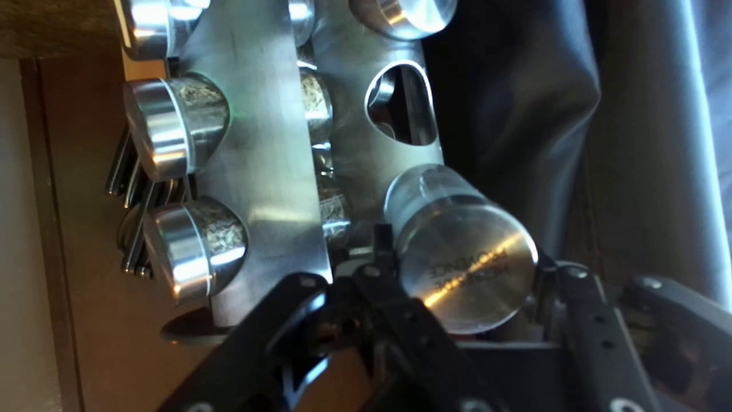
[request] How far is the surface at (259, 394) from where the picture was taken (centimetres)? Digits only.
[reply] 8
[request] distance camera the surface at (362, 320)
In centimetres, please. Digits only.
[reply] 12
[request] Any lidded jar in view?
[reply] Yes.
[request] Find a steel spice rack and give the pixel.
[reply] (262, 149)
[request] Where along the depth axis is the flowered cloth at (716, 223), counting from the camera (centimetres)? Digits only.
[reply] Not in the image.
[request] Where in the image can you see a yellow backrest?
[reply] No yellow backrest in view.
